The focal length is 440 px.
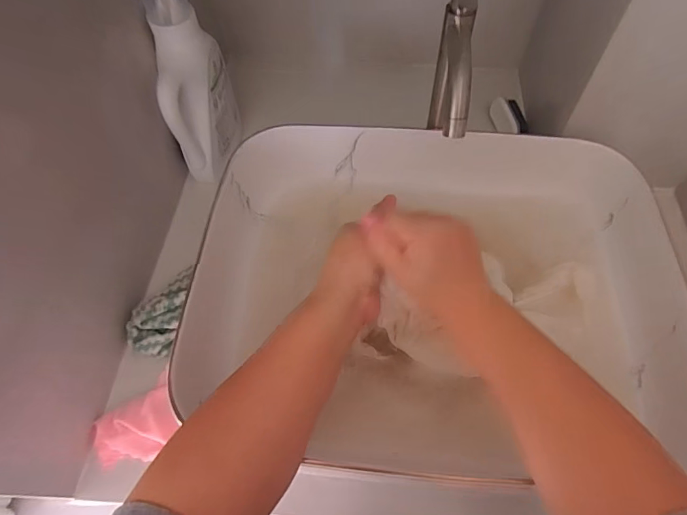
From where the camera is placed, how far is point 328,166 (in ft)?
1.943

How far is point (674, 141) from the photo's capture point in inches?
22.74

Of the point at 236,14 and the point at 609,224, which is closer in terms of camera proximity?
the point at 609,224

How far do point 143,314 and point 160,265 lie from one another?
0.350 ft

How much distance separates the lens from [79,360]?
2.126 feet

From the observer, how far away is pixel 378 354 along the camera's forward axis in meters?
0.467

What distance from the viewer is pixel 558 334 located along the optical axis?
1.605 ft

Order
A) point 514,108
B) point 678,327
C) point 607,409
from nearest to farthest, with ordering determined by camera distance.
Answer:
point 607,409
point 678,327
point 514,108

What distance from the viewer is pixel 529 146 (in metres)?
0.529

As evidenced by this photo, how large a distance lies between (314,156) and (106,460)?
0.428m

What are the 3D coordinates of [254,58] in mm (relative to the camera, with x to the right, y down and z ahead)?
(-163, -370, 825)

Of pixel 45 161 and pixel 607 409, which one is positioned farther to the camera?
pixel 45 161

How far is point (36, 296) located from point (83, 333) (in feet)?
0.310

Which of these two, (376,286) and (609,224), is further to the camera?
(609,224)

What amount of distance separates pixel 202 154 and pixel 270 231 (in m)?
0.151

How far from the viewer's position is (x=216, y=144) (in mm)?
639

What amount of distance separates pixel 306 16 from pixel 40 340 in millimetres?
666

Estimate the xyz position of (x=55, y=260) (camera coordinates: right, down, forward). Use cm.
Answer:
(-37.2, 0.4, 59.0)

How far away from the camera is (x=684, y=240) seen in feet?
2.033

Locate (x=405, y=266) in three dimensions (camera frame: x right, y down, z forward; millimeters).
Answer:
(51, 7, 349)

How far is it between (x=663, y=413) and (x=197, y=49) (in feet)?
2.176

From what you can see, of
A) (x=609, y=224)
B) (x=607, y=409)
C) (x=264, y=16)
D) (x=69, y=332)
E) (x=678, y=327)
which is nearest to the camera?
(x=607, y=409)

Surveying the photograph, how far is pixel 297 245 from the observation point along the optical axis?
61.5 cm
